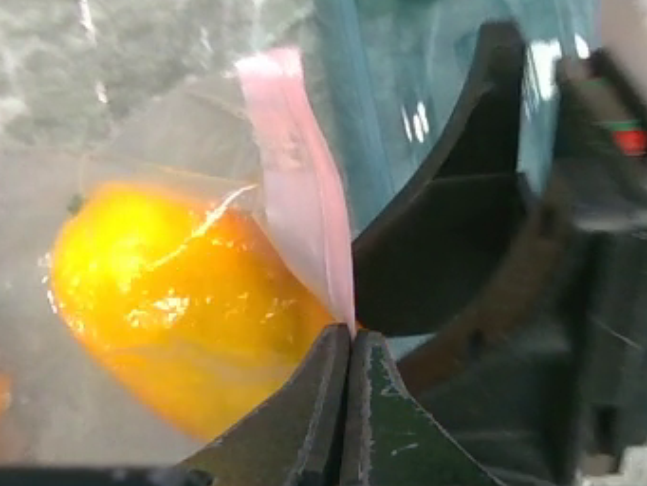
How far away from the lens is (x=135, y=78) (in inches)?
13.91

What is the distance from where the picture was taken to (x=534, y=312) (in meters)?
0.139

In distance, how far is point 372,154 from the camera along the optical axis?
406 mm

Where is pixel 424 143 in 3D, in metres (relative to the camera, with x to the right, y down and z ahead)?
(0.058, -0.057, 0.422)

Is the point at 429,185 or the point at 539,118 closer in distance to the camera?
the point at 429,185

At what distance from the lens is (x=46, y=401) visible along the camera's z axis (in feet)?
1.077

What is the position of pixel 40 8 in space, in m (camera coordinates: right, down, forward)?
(-0.123, -0.103, 0.337)

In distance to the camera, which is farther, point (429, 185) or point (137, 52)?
point (137, 52)

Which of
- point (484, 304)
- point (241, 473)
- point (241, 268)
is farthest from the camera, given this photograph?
point (241, 268)

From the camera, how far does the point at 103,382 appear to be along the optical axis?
1.113ft

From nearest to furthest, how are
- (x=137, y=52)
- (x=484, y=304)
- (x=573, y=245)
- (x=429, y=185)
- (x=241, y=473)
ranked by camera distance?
(x=241, y=473)
(x=573, y=245)
(x=484, y=304)
(x=429, y=185)
(x=137, y=52)

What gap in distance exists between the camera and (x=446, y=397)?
0.534 ft

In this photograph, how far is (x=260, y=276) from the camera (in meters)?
0.185

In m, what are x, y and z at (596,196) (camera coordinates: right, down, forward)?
(0.049, -0.008, 0.130)

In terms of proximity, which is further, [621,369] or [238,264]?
[238,264]

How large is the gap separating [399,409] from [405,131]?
12.98 inches

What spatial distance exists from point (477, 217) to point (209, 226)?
81mm

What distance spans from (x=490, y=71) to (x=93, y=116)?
0.686 ft

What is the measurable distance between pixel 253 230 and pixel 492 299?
64 millimetres

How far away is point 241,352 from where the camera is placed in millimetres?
182

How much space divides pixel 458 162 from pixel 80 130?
0.654ft

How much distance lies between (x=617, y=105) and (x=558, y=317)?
0.051 m

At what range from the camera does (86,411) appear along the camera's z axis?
335mm
